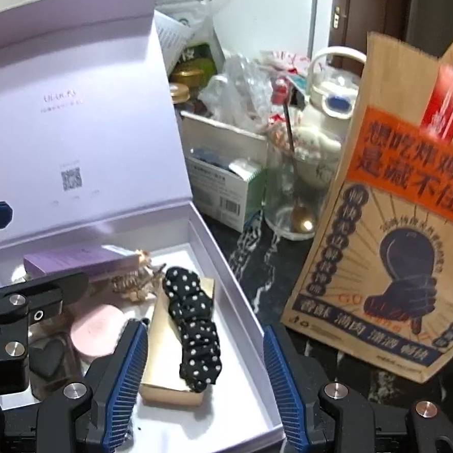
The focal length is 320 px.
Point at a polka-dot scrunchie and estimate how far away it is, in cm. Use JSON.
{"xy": [190, 306], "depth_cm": 21.6}
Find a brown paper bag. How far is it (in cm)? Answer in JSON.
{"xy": [452, 193], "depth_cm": 13.2}
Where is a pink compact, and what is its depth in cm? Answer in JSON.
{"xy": [96, 331], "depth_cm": 24.0}
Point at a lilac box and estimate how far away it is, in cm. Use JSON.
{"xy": [73, 137], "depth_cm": 27.4}
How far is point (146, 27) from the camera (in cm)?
28.4
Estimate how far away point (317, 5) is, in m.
0.635
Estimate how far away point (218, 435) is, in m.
0.201
